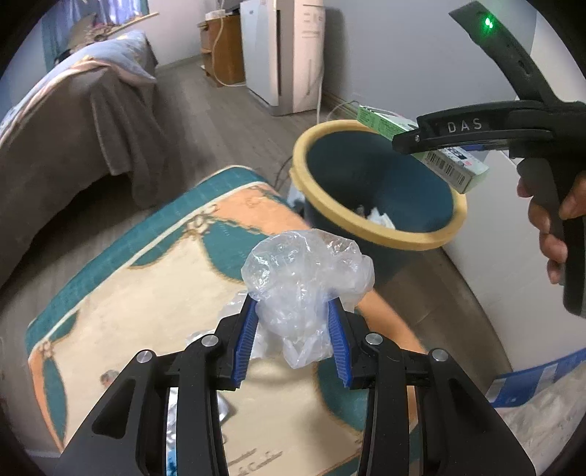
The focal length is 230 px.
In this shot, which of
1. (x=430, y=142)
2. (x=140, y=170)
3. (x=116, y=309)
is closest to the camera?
(x=430, y=142)

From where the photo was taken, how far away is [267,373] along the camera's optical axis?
0.565ft

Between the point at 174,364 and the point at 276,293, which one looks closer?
the point at 174,364

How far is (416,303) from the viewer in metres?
0.439

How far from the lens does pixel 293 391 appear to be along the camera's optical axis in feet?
0.534

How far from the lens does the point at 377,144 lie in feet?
1.190

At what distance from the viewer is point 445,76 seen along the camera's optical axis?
0.384 meters

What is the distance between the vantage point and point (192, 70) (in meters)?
1.574

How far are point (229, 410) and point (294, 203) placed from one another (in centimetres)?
44.1

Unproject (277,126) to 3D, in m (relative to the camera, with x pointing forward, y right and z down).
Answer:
(0.811, -0.065, -0.455)

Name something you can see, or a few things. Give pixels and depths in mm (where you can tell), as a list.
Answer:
- bin [311,142]: 306 mm
- box [454,165]: 128 mm
- crumpled clear plastic bag [304,271]
- brown cover [74,109]
- white air purifier [289,54]: 641 mm

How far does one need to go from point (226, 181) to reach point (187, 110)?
1.026 metres

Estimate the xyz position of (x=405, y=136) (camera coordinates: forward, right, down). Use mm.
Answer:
(146, 87, -82)

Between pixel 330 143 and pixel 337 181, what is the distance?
9.5 cm

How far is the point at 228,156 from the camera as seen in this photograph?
0.704 meters

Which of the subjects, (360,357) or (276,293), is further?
(276,293)

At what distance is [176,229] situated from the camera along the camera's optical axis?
24.4 cm

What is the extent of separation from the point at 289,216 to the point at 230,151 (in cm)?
58.3
